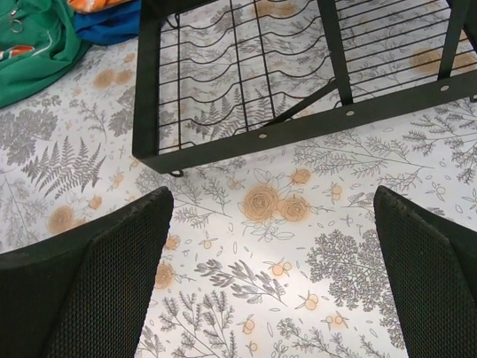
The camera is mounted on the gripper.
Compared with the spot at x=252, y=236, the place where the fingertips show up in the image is higher.
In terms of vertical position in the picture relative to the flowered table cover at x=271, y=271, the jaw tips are further up.
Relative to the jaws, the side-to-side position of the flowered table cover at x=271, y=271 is 0.1 inches to the left.
